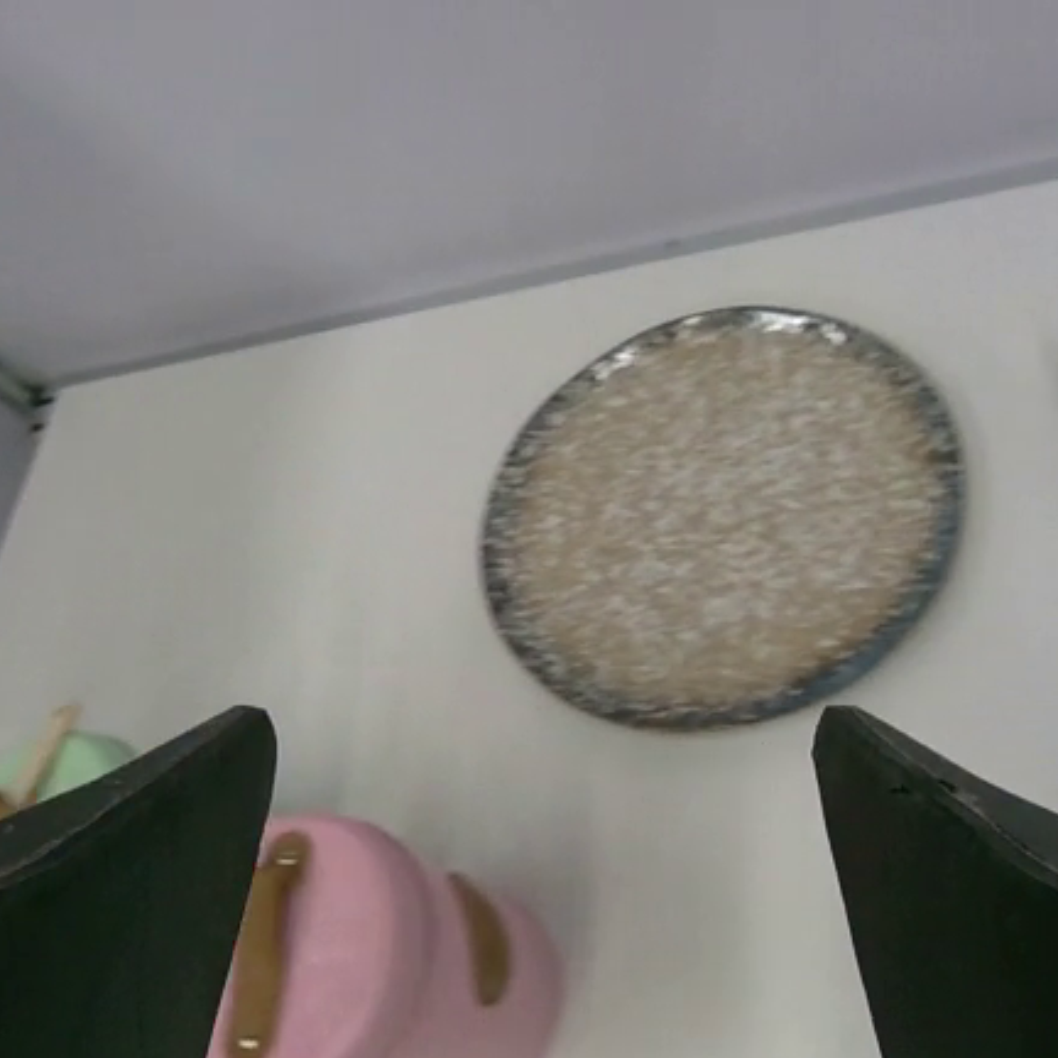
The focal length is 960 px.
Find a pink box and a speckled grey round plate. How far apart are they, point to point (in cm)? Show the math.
Pink box: at (422, 980), depth ≈ 34.4 cm
Speckled grey round plate: at (726, 515), depth ≈ 54.9 cm
Gap across the image ≈ 23.4 cm
Depth gap = 54.9 − 34.4 = 20.5 cm
Straight-line distance = √(gap across the image² + depth gap²) = √(23.4² + 20.5²) = 31.1 cm
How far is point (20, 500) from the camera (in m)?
0.811
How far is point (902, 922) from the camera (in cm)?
11.5
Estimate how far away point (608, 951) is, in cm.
46.9
